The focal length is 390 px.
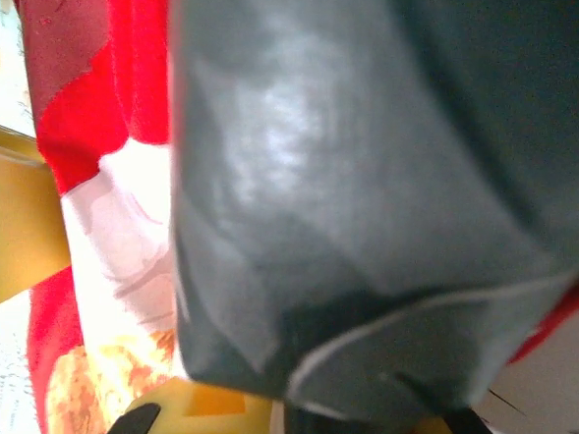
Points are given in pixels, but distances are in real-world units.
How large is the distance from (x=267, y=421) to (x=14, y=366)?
0.283 m

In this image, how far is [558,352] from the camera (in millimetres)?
77

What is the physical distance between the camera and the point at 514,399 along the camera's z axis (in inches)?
3.24

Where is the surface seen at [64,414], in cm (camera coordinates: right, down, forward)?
(-7.1, 6.2, 12.1)

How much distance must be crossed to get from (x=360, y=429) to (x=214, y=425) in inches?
0.88

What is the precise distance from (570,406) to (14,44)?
0.272 metres

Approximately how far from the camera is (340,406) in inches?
2.39

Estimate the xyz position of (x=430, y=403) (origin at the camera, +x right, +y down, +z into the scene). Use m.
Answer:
(0.023, 0.031, 0.063)

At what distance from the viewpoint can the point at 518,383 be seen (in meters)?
0.082

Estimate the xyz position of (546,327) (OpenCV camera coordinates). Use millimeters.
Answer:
(52, 22, 77)

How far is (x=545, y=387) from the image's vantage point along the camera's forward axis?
0.258 ft

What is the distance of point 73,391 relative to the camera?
0.120 meters

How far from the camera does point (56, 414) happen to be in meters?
0.123

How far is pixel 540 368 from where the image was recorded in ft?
0.258

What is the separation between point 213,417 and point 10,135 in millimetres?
133

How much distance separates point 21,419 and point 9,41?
245 mm

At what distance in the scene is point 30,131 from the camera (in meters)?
0.202
